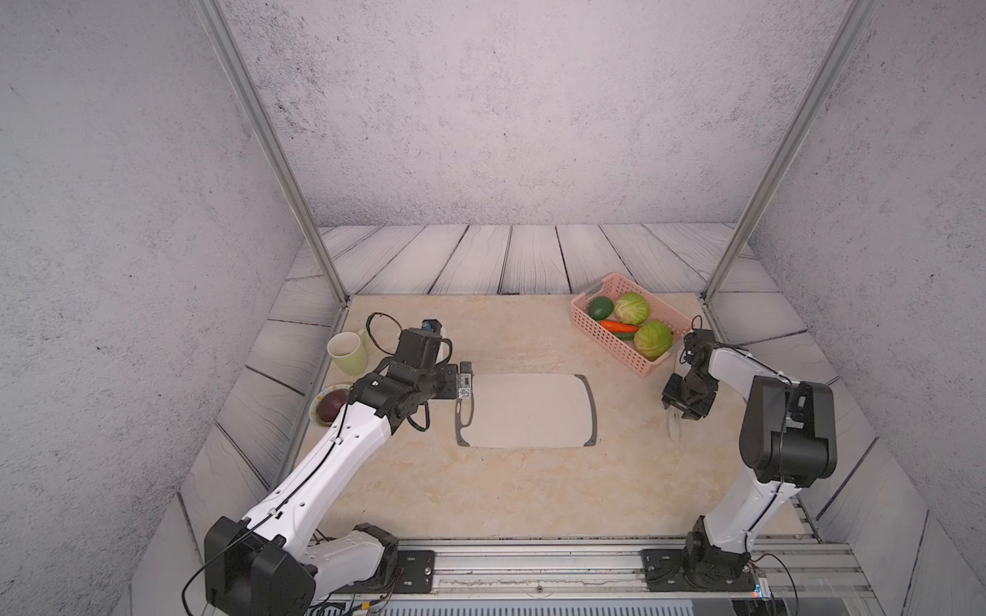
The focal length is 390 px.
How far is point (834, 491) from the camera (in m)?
0.81
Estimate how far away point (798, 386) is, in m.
0.54
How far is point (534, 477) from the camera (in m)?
0.87
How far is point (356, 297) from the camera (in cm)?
126.2
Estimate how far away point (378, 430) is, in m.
0.51
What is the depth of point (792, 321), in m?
0.92
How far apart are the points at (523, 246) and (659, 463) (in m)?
0.67
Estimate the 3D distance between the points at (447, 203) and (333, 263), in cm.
41.2
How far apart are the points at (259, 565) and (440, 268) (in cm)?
91.4
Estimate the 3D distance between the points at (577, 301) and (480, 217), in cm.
36.3
